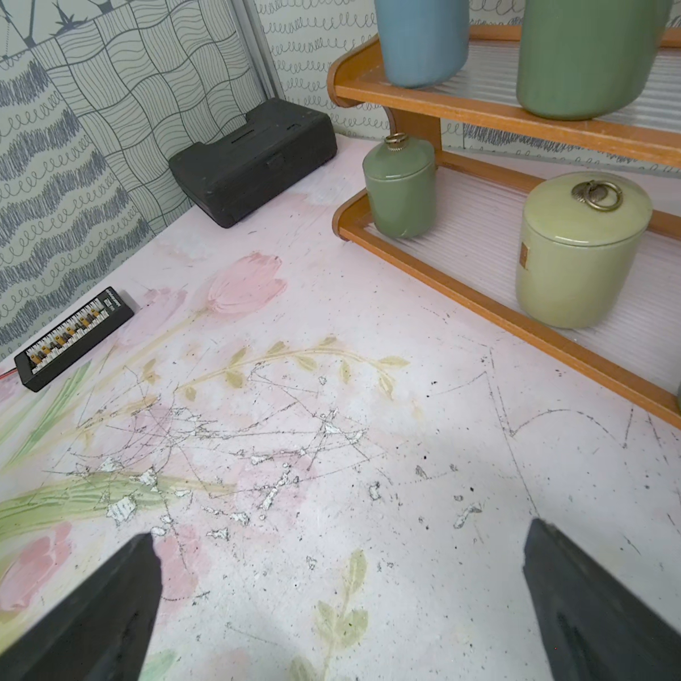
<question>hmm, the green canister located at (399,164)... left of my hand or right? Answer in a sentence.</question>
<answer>The lateral correction needed for the green canister located at (399,164) is to the right.</answer>
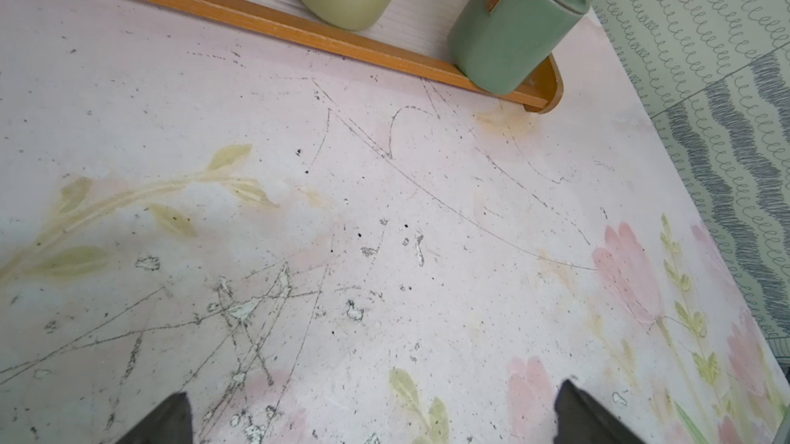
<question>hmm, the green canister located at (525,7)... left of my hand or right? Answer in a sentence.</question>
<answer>The lateral correction needed for the green canister located at (525,7) is to the right.</answer>
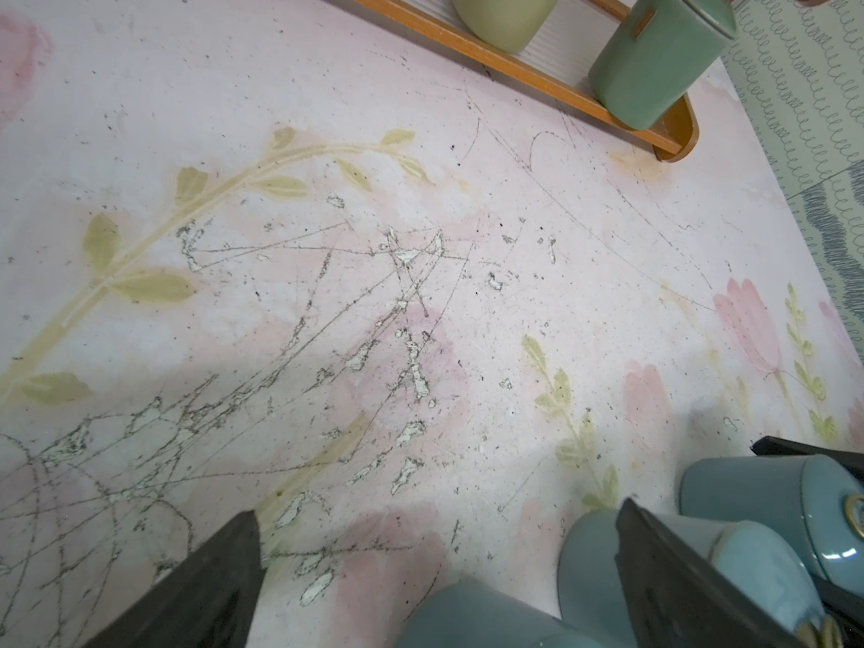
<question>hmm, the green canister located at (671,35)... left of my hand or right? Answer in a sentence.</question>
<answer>The lateral correction needed for the green canister located at (671,35) is to the right.</answer>
